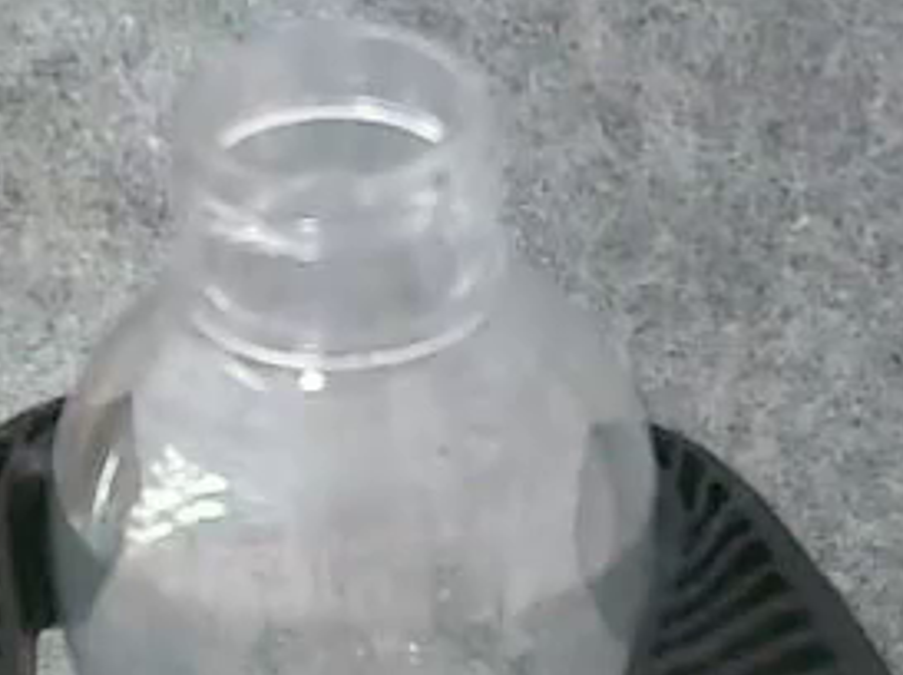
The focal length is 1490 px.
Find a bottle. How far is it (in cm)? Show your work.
Position in the image: (352, 534)
Edge pixels: (57, 511), (649, 511)
Size in pixels = 649 − 57 = 592 px
Real size ≈ 4.7 cm
Depth = focal length × real size / size in pixels = 1490 × 4.7 / 592 = 11.8 cm
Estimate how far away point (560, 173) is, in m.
0.22
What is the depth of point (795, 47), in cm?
21.7
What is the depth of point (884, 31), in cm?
21.7
